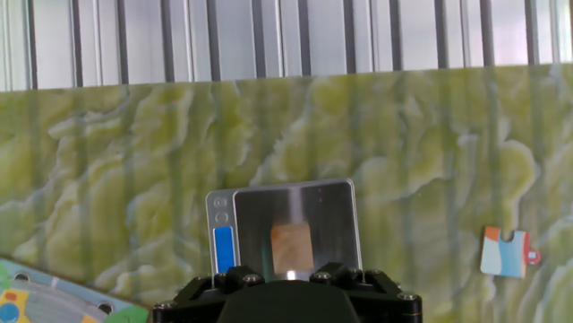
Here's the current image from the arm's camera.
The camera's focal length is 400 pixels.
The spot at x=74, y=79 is 0.000 m above the tabletop.
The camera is 0.359 m above the tabletop.
